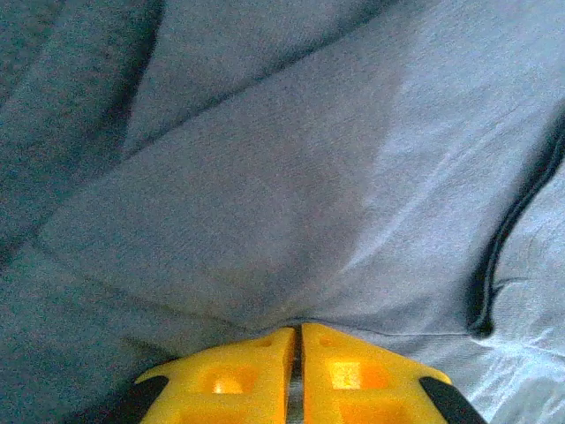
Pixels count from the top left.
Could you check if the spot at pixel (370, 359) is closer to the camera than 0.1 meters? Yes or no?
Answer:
yes
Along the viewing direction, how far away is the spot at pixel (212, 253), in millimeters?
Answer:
roughly 71 millimeters
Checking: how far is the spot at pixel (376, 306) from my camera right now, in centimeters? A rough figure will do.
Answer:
roughly 10 centimeters
